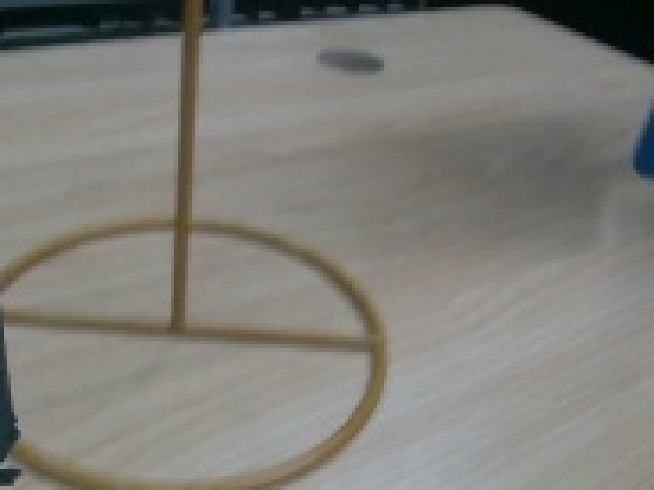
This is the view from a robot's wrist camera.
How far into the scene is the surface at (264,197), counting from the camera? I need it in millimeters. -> 396 mm.
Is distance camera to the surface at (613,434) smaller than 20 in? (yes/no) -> Yes.
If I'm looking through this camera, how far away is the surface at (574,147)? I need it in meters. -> 0.498 m.
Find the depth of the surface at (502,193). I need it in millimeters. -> 432 mm.
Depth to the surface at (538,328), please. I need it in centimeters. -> 33.0 cm.
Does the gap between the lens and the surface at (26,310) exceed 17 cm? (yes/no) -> Yes.
